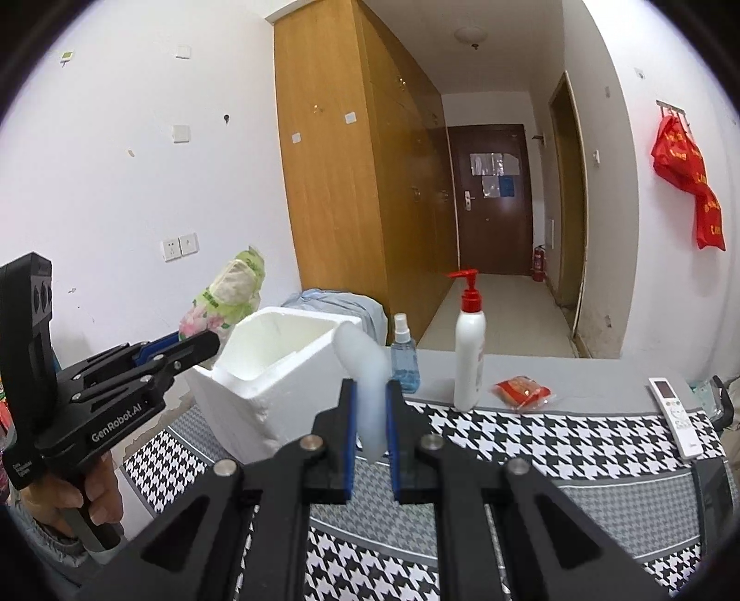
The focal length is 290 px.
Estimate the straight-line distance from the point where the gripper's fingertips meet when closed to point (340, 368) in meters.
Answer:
0.179

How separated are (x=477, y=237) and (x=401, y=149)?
2273 mm

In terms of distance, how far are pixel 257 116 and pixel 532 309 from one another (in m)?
2.719

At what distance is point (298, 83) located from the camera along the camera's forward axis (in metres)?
1.214

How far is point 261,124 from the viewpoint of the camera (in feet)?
4.140

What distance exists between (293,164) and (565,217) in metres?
2.308

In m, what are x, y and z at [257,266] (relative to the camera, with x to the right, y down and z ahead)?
(-0.083, -0.036, 0.196)

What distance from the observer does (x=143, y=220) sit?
80.6cm

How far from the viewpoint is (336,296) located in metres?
1.598

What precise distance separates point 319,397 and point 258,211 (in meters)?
1.387

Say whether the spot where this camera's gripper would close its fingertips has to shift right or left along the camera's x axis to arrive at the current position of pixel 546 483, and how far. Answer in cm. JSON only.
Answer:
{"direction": "right", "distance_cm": 4.4}

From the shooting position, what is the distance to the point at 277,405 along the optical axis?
0.745ft

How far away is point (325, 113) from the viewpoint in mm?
1243

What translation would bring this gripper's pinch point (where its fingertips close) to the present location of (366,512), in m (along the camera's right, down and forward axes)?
(-0.005, 0.174, 0.119)

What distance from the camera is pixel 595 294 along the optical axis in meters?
1.374

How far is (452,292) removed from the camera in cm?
308.6

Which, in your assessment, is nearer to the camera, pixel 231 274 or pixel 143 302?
pixel 231 274

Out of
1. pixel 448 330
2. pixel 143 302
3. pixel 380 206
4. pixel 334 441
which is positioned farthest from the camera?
pixel 448 330

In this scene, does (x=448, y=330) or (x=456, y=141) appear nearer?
(x=448, y=330)

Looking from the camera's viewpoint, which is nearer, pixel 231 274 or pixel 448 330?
pixel 231 274

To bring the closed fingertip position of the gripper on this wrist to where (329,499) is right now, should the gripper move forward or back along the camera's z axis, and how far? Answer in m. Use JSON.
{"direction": "back", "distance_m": 0.065}

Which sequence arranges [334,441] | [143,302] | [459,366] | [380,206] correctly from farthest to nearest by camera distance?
[380,206], [143,302], [459,366], [334,441]

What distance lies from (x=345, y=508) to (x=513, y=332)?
7.099ft

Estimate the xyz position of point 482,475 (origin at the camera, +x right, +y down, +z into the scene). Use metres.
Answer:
(0.031, 0.045, 0.064)

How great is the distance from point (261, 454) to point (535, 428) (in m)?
0.339

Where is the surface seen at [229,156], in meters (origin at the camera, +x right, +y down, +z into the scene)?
(-0.704, -0.791, 1.132)

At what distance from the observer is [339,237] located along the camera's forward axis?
4.982 feet
